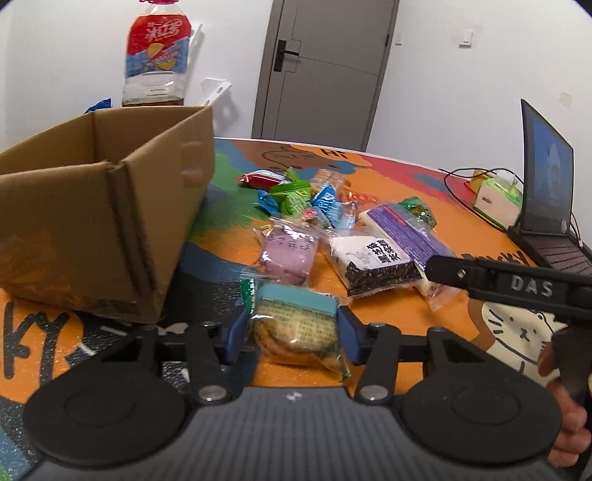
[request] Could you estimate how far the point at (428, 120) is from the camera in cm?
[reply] approximately 125.5 cm
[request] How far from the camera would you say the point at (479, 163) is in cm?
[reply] approximately 94.6 cm
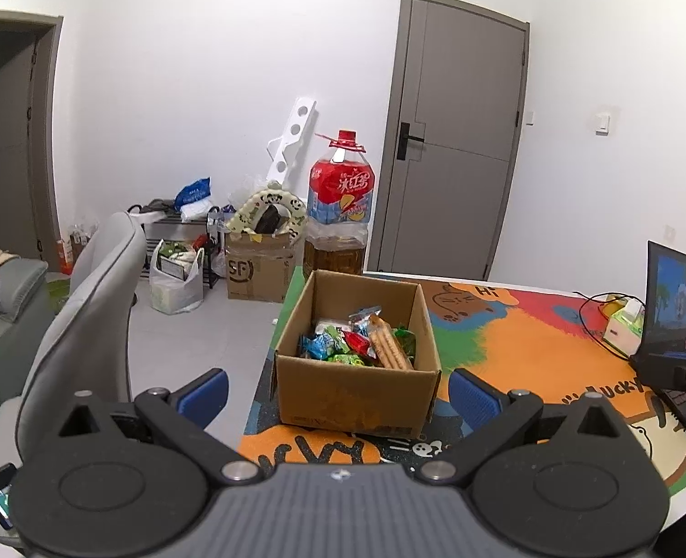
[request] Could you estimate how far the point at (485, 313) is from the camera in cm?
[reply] approximately 62.3 cm
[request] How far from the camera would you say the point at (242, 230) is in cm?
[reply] approximately 175.2 cm
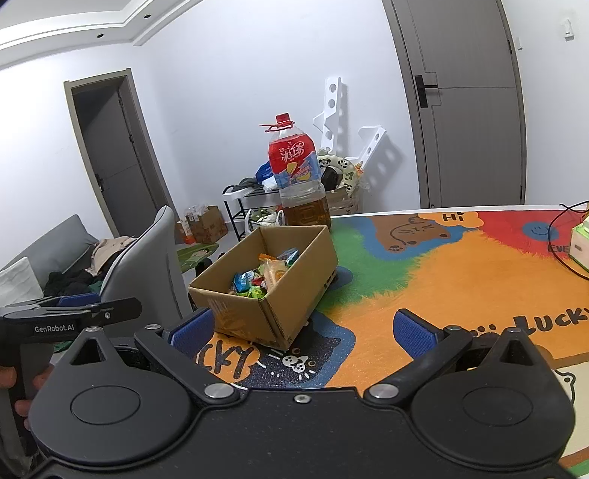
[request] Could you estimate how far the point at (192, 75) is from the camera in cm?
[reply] approximately 211.3 cm
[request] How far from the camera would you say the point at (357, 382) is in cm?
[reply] approximately 29.8 cm
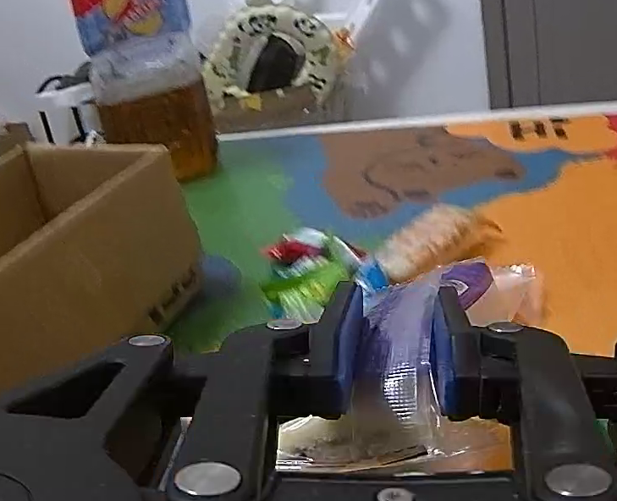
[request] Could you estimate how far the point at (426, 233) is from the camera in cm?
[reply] approximately 37.3 cm
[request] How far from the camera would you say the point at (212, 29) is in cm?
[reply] approximately 176.9 cm
